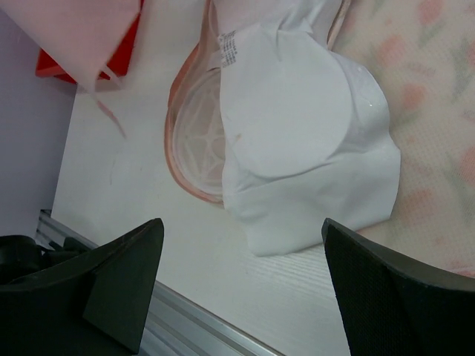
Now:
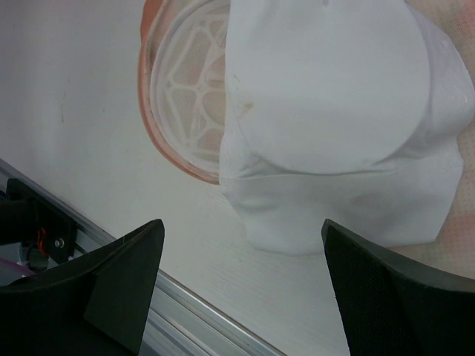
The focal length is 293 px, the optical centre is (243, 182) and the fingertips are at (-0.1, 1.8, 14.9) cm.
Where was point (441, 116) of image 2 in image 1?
[365, 116]
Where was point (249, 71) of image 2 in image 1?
[237, 112]
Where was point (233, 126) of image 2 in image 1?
[229, 154]
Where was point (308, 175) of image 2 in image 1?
[283, 178]
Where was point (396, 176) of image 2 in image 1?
[346, 166]
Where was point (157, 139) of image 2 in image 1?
[177, 176]
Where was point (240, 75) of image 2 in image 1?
[231, 116]
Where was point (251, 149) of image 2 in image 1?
[242, 167]
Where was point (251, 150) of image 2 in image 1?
[242, 168]
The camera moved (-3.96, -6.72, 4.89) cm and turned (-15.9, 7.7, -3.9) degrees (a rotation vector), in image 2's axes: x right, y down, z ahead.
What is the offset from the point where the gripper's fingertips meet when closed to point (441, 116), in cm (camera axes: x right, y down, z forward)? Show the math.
Match in image 1: (365, 116)
Lens distortion: small
With the camera's turn undone = (365, 116) rotated by (15.9, -7.7, 3.9) degrees = (338, 36)
Disparity in x = 338 − 441 = -103 px
Pixels from centre = 338 − 243 = 95 px
Depth = (focal length × move right − pixels from centre × move ahead) / disparity = (293 × (-3.96) − 95 × 4.89) / (-103) = (-1160.28 − 464.55) / (-103) = -1624.83 / (-103) = 15.8 cm
Right of the camera ≈ 10.9 cm
Down from the camera ≈ -3.6 cm
Offset = (right, down, depth) − fingertips = (10.9, -3.6, 15.8) − (-0.1, 1.8, 14.9) = (11.0, -5.4, 0.9) cm
Between the fingers? no
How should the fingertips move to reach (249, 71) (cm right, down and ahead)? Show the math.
Match in image 1: (237, 112)
Lens distortion: small
With the camera's turn undone = (237, 112) rotated by (15.9, -7.7, 3.9) degrees = (202, 14)
Disparity in y = 14 − 71 = -57 px
Pixels from centre = 14 − 182 = -168 px
Depth = (focal length × move down − pixels from centre × move ahead) / disparity = (293 × (-6.72) − (-168) × 4.89) / (-57) = (-1968.96 − (-821.52)) / (-57) = -1147.44 / (-57) = 20.1 cm
Right of the camera = (x − centre x) × depth / focal length = (249 − 243) × 20.1 / 293 = 0.4 cm
Down from the camera = (y − centre y) × depth / focal length = (71 − 182) × 20.1 / 293 = -7.6 cm
Offset = (right, down, depth) − fingertips = (0.4, -7.6, 20.1) − (-0.1, 1.8, 14.9) = (0.5, -9.4, 5.2) cm
Between the fingers? no
